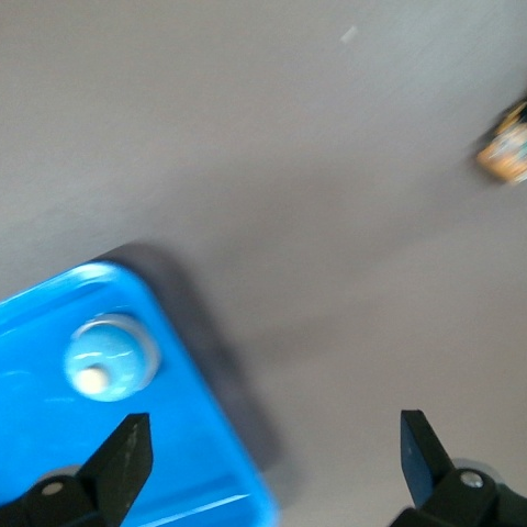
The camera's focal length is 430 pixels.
- In the direction the gripper is pointing, how far off is the bell at x=111, y=358?
- About 128 millimetres
- How far in the gripper's pointing direction does the tray at x=15, y=461 lie beyond the fingertips?
- About 190 millimetres
- in my own camera frame should I move up or down so I'm pointing straight at the tray at x=15, y=461
- Down
- What direction, left or right, puts the gripper in line with the bell at x=111, y=358?
- Left
- The tray at x=15, y=461 right of the gripper? Reply YES or NO.
- NO
